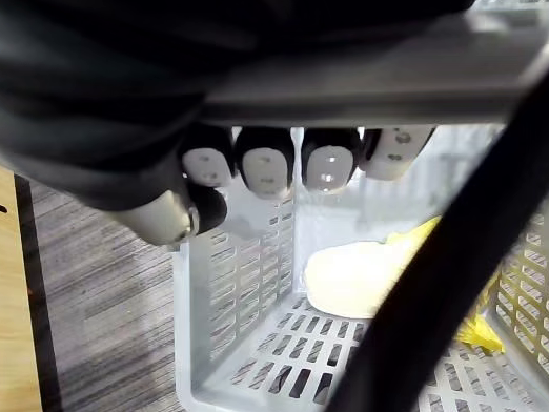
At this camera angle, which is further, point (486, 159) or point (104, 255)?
point (104, 255)

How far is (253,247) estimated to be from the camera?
0.264 metres

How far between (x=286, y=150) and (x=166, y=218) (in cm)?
3.9

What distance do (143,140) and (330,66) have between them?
39 mm

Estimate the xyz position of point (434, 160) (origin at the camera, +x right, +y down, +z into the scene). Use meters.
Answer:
(0.169, -0.048, 0.336)

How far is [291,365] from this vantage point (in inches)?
9.58

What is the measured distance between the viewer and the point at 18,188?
0.817 m

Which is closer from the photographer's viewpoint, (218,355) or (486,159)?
(486,159)

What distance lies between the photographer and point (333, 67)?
6.3 centimetres

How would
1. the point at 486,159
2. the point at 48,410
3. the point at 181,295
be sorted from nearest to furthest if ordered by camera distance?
1. the point at 486,159
2. the point at 181,295
3. the point at 48,410

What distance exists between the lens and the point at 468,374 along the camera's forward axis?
0.251m

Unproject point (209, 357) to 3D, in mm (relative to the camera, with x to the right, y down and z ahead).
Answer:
(-45, 106, 219)

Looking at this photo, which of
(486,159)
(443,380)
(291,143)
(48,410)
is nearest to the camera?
(486,159)

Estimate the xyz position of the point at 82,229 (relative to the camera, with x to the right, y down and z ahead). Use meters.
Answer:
(-0.473, 0.059, 0.782)

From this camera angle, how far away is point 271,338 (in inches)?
10.82

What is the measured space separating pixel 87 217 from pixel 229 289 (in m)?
0.708

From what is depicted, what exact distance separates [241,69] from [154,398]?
28.13 inches

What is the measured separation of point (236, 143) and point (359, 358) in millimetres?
63

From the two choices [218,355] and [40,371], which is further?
[40,371]

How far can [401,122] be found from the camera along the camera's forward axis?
6.8cm

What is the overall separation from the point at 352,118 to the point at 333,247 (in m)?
0.304

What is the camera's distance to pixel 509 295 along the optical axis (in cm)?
29.2

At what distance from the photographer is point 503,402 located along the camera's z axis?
0.222 meters
